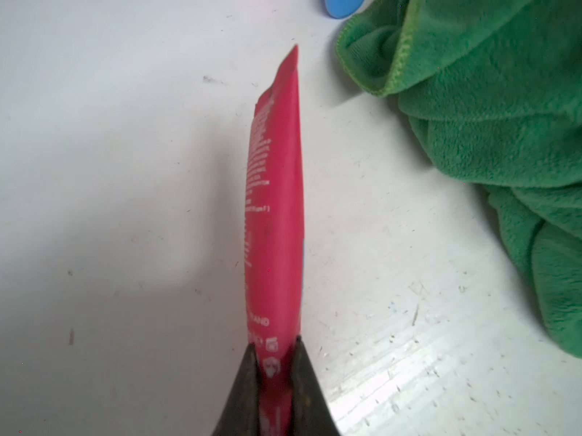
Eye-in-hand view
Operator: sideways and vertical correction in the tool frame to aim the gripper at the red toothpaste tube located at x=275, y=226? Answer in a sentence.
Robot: You'd move 1 millimeter to the right and 49 millimeters up.
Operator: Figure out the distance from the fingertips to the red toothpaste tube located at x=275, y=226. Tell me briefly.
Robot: approx 50 millimeters
